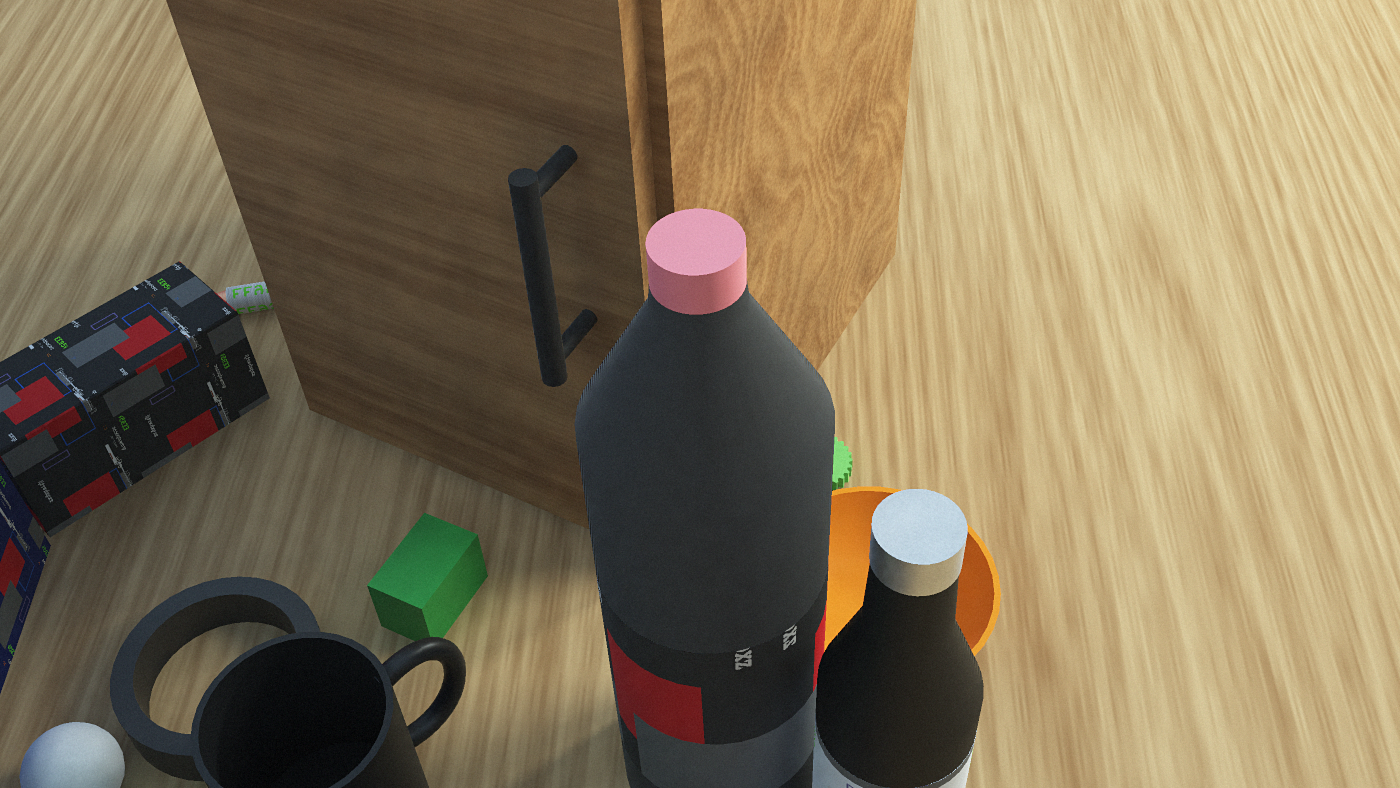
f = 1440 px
For this photo, is the mug near (319, 715) or the bottle near (709, 521) closer to the camera?
The bottle.

how far between the bottle near (709, 521) and the block near (428, 579)
0.270 m.

Depth estimate for the block near (428, 579), please.
0.689 m.

0.3 m: is the point at (438, 378) farther than that from the camera? Answer yes or no.
Yes.

What distance is the point at (155, 748) from the camera at?
0.645 m.

The point at (1321, 436) is further than the point at (380, 717) by how much?
0.136 m.

